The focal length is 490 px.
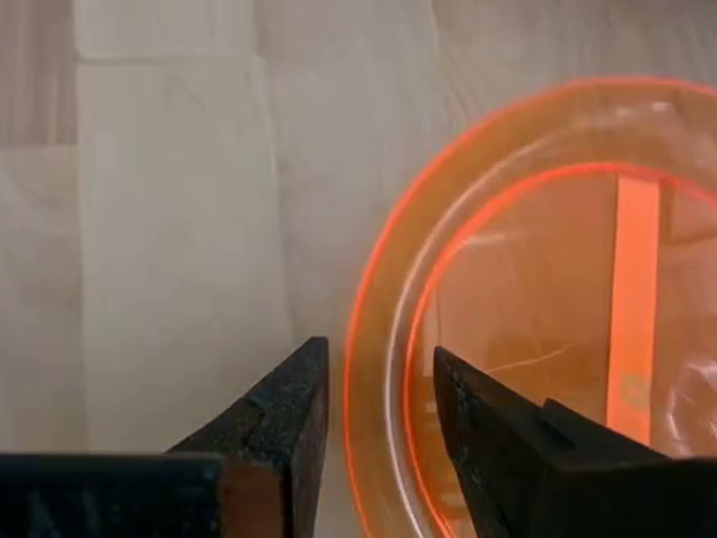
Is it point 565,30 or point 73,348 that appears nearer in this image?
point 73,348

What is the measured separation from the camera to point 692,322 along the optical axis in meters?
0.136

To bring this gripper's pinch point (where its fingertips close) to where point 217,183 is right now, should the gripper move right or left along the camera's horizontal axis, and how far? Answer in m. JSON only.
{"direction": "left", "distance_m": 0.040}

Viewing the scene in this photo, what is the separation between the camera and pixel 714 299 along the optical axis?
138 millimetres

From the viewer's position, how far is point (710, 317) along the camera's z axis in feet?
0.450

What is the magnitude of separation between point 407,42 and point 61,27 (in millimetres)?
90

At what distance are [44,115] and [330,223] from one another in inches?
3.02

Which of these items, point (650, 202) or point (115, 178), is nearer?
point (115, 178)

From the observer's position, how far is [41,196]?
0.379 feet

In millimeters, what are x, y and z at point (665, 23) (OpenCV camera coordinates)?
(91, -73, 149)

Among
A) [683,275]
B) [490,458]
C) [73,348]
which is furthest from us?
[683,275]

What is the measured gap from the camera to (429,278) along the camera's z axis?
0.125 m

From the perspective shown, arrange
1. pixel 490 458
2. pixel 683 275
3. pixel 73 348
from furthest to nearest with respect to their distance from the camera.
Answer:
pixel 683 275 > pixel 73 348 > pixel 490 458

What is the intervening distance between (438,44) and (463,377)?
97 millimetres

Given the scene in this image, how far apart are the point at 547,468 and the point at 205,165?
10.3 centimetres

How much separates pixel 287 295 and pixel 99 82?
2.84 inches

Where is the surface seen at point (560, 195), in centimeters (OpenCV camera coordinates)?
(5.5, -2.0, 13.6)

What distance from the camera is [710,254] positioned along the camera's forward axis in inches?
5.52

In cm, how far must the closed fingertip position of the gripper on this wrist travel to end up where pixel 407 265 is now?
2.6

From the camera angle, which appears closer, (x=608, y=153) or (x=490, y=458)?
(x=490, y=458)

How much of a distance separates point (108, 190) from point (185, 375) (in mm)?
51

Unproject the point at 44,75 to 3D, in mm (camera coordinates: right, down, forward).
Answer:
(-78, -48, 115)

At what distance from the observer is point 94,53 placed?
0.389ft

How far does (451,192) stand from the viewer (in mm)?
129

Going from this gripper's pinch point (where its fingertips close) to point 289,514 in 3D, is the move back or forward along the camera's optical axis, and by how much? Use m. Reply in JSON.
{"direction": "back", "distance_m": 0.046}

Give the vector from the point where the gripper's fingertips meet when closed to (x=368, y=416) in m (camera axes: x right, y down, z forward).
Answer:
(-0.001, 0.016, 0.007)

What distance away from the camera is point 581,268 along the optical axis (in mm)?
133
